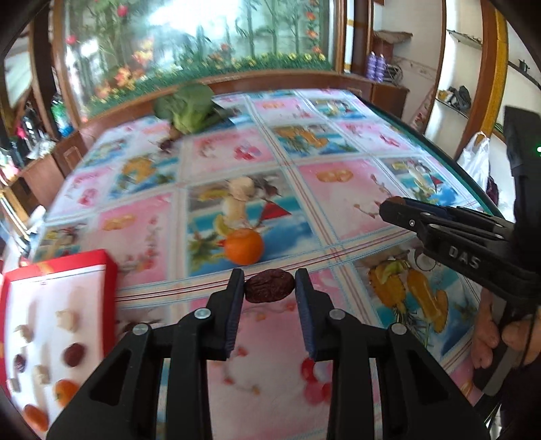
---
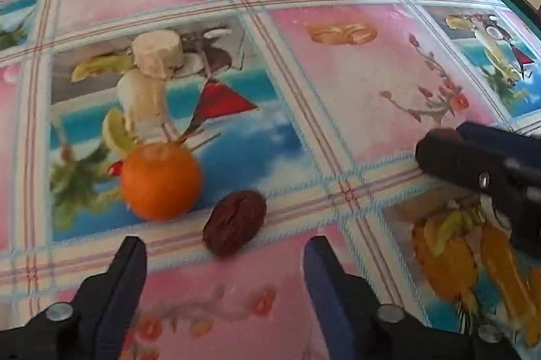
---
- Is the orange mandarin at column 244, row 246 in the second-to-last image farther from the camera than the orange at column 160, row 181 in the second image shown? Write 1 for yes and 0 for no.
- 1
